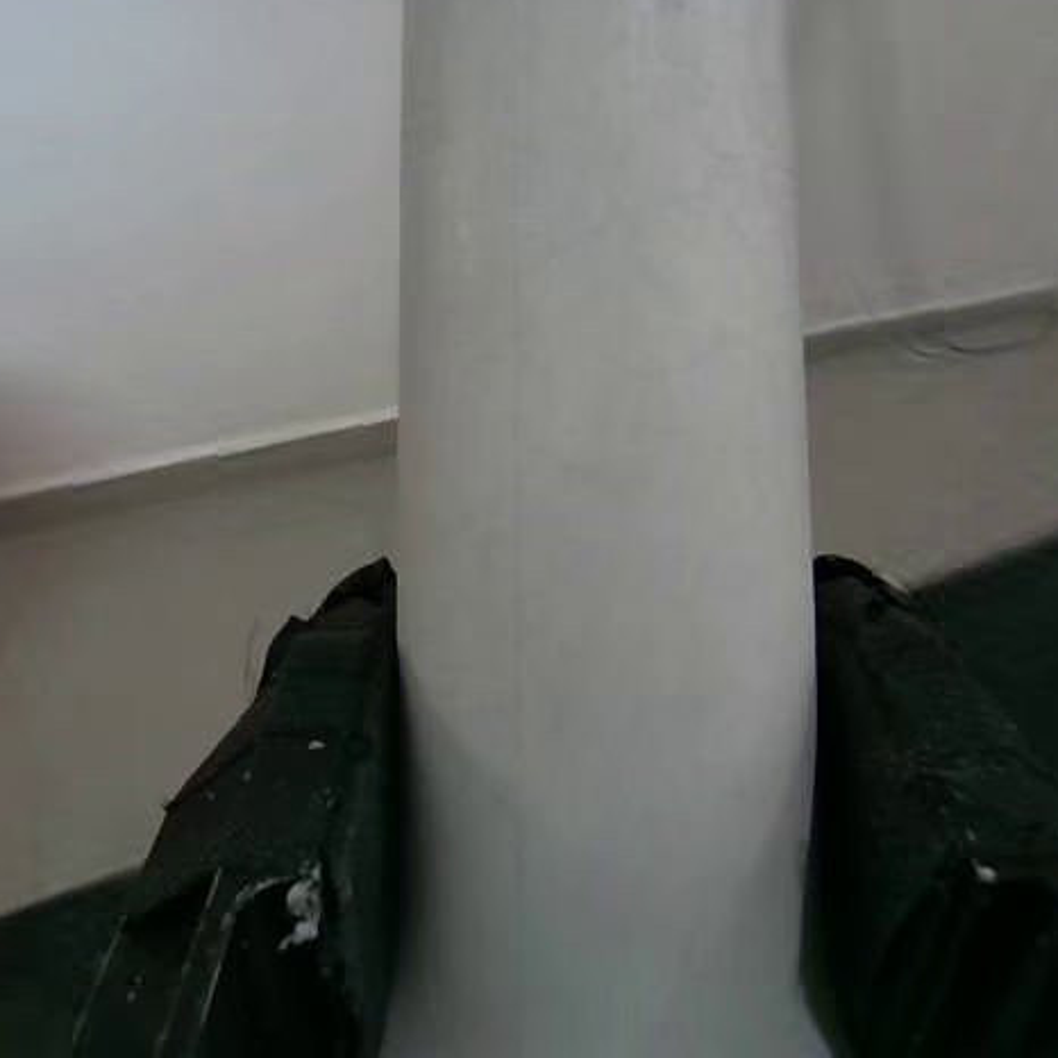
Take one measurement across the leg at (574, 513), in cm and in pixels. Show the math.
True span ≈ 3.4 cm
Edges: (398, 513), (809, 513)
Span in the image = 809 − 398 = 411 px
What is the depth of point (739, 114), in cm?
7.0
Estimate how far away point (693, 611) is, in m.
0.07
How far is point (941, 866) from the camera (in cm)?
5.8
